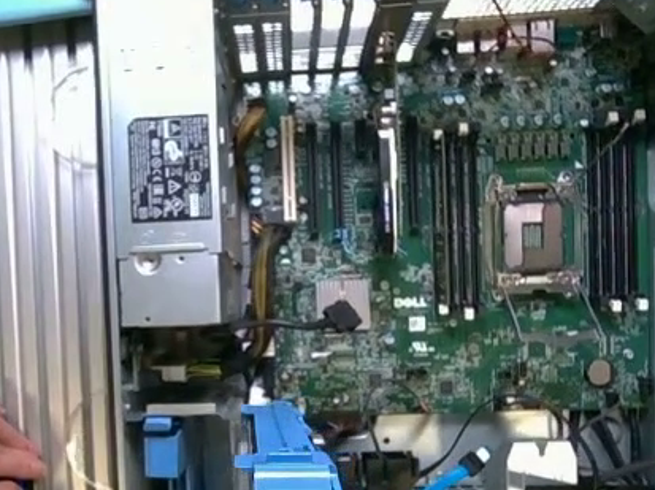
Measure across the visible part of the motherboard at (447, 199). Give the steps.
Real size ≈ 29.6 cm
Endpoints: (442, 51), (456, 411)
Size in pixels = √((456 − 442)² + (411 − 51)²) = 360 px
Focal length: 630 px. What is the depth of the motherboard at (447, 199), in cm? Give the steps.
Distance from the camera = focal length × real size / size in pixels = 630 × 29.6 / 360 = 51.8 cm
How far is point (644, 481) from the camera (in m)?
0.513
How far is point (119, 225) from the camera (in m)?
0.387
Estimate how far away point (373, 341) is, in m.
0.525
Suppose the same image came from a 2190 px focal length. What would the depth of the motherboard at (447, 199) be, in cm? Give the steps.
Distance from the camera = focal length × real size / size in pixels = 2190 × 29.6 / 360 = 180.1 cm
